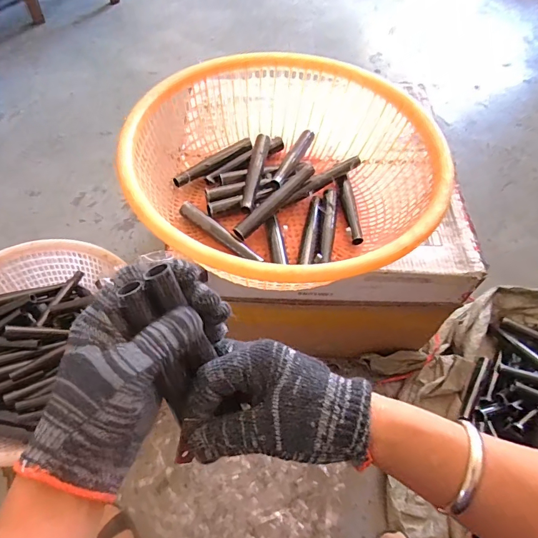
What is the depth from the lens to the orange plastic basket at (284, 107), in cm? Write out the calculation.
Edge pixels: (116, 171), (455, 173)
Actual size parallel to the image plane ≈ 46.8 cm
Size in pixels = √((455 − 116)² + (173 − 171)²) = 339 px
Focal length ≈ 410 px
Depth = focal length × actual size / size in pixels = 410 × 46.8 / 339 = 56.6 cm
